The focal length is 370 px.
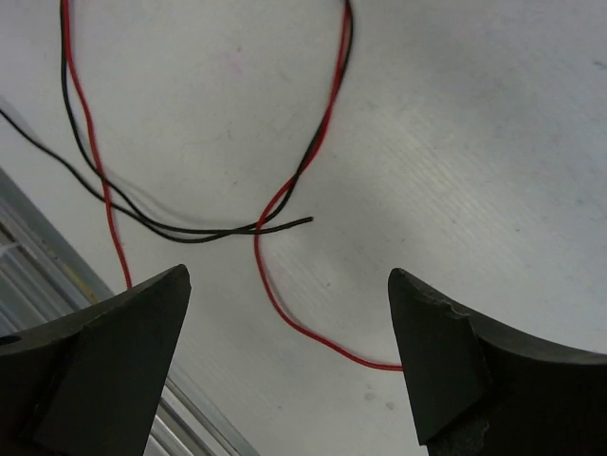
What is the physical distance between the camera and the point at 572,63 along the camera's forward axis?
0.21 metres

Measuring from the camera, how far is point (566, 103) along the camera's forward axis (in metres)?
0.21

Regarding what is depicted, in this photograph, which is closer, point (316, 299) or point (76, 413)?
point (76, 413)

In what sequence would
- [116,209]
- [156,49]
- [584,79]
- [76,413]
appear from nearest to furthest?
[76,413] → [584,79] → [156,49] → [116,209]

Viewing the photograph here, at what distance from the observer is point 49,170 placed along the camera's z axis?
0.939ft

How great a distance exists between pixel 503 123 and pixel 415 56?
0.07 m

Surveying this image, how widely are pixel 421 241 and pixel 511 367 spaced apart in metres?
0.18

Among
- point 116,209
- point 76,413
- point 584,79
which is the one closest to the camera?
point 76,413

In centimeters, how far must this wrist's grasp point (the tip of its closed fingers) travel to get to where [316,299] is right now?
11.3

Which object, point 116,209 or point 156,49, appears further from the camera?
point 116,209

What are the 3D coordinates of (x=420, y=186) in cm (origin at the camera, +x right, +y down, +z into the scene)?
(7.4, -3.0, 23.4)

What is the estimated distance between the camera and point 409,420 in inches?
10.07

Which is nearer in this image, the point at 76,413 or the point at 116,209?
the point at 76,413

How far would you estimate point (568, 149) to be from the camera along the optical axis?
215 millimetres

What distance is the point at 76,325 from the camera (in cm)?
8.4

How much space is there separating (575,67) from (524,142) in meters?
0.05

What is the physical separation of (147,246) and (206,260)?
48 millimetres

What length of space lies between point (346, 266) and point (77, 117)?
8.97 inches

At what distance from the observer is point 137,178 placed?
0.27m

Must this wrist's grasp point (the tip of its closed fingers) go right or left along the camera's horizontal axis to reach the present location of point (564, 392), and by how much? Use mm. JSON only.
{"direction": "right", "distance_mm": 42}

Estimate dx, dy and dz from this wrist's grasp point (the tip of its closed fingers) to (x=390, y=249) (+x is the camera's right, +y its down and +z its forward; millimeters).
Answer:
(63, -6, 94)

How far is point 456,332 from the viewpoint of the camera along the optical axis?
0.277 ft

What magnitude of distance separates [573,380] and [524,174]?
0.678 ft

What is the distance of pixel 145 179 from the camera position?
0.27 metres

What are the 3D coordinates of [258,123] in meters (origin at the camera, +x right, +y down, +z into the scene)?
(-0.030, -0.073, 0.249)

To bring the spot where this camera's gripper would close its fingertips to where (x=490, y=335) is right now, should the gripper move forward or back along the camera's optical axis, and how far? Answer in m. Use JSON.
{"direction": "back", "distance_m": 0.069}

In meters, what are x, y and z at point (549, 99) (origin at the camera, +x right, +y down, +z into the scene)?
(0.143, -0.078, 0.214)
